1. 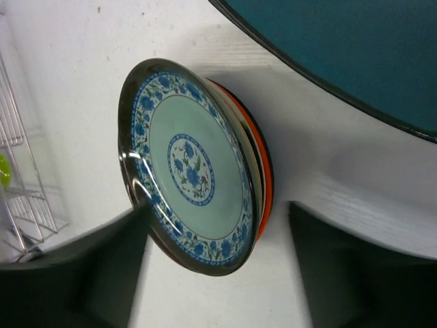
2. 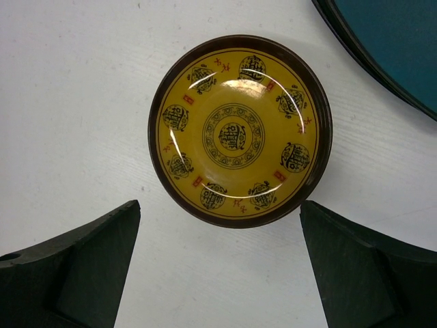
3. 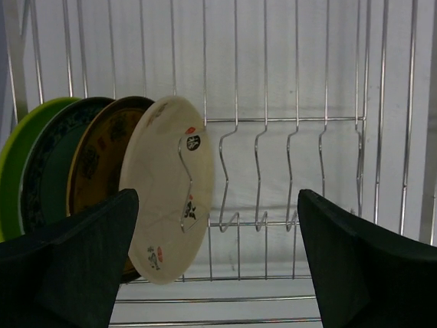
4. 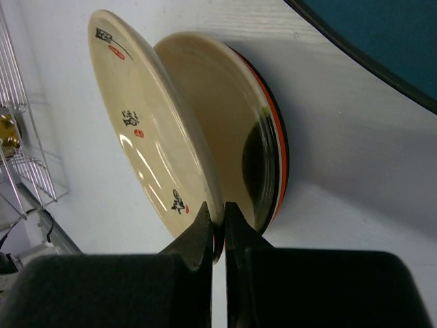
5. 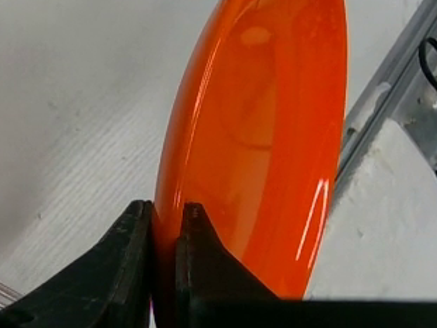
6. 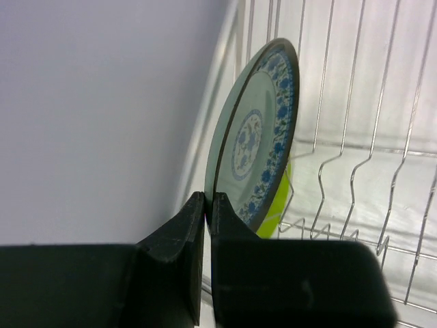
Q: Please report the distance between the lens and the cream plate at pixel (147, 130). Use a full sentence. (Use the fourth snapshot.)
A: The cream plate at pixel (147, 130) appears at a camera distance of 19.4 centimetres.
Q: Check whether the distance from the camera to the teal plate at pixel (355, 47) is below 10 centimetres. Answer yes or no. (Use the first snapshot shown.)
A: No
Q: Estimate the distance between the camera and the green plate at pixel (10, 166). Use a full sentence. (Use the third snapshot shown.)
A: The green plate at pixel (10, 166) appears at a camera distance of 17.3 centimetres.
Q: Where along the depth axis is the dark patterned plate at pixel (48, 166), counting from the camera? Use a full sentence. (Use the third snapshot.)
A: The distance from the camera to the dark patterned plate at pixel (48, 166) is 19.5 centimetres.
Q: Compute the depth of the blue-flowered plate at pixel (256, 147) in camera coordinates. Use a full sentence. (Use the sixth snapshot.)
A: The z-distance from the camera to the blue-flowered plate at pixel (256, 147) is 19.3 centimetres.
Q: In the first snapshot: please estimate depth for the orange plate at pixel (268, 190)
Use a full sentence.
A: The estimated depth of the orange plate at pixel (268, 190) from the camera is 17.2 centimetres.
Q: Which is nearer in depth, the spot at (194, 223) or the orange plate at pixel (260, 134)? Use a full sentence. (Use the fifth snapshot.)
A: Of the spot at (194, 223) and the orange plate at pixel (260, 134), the one in front from the camera's view is the spot at (194, 223).
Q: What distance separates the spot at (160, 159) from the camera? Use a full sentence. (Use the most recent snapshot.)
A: The spot at (160, 159) has a depth from the camera of 40.4 centimetres.
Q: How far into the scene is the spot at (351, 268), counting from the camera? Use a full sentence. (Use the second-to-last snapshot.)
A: The spot at (351, 268) has a depth from the camera of 52.2 centimetres.
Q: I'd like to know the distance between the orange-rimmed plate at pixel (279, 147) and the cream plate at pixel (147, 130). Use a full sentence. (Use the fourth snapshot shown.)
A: Between the orange-rimmed plate at pixel (279, 147) and the cream plate at pixel (147, 130), the distance is 10.2 centimetres.
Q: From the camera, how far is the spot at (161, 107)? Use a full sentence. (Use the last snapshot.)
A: The distance from the camera to the spot at (161, 107) is 35.9 centimetres.
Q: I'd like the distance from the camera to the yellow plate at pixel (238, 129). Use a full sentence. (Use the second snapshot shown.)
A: Looking through the camera, the yellow plate at pixel (238, 129) is about 22.1 centimetres away.
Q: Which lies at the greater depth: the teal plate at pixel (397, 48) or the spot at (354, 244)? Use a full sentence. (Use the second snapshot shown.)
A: Of the teal plate at pixel (397, 48) and the spot at (354, 244), the more remote from the camera is the teal plate at pixel (397, 48).
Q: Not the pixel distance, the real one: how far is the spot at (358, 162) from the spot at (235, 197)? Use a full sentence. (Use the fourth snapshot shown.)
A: A straight line from the spot at (358, 162) to the spot at (235, 197) would be 7.8 centimetres long.
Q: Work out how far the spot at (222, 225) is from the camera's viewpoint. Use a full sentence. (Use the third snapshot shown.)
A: Relative to the camera, the spot at (222, 225) sits at a depth of 32.4 centimetres.
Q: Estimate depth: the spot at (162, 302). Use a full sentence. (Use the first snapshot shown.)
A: Measured from the camera, the spot at (162, 302) is 34.3 centimetres away.
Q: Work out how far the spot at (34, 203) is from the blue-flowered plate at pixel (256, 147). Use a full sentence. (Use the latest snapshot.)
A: The estimated distance from the blue-flowered plate at pixel (256, 147) to the spot at (34, 203) is 22.1 centimetres.
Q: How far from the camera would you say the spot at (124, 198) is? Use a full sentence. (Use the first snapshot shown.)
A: The photo places the spot at (124, 198) at a depth of 33.2 centimetres.
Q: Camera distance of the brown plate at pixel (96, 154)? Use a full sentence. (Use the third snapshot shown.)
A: The range from the camera to the brown plate at pixel (96, 154) is 20.2 centimetres.
